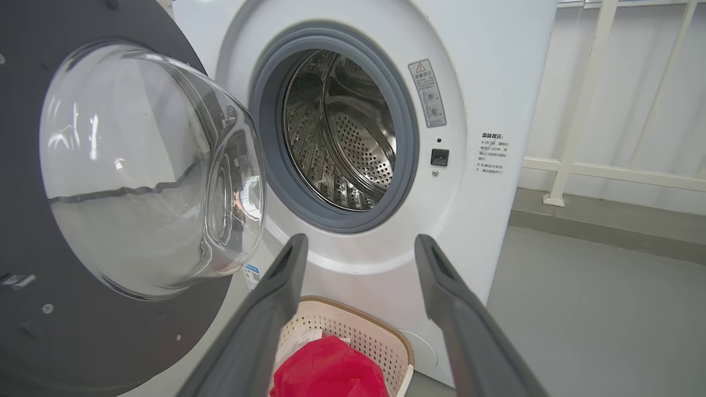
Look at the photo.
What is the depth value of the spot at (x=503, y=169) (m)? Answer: 0.323
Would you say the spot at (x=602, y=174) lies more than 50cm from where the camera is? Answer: yes
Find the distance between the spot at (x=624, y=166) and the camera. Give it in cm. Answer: 105.1
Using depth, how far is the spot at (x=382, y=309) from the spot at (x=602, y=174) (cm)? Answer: 110.0
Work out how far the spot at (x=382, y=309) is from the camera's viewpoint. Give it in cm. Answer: 53.8
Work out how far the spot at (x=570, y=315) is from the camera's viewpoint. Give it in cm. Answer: 71.7
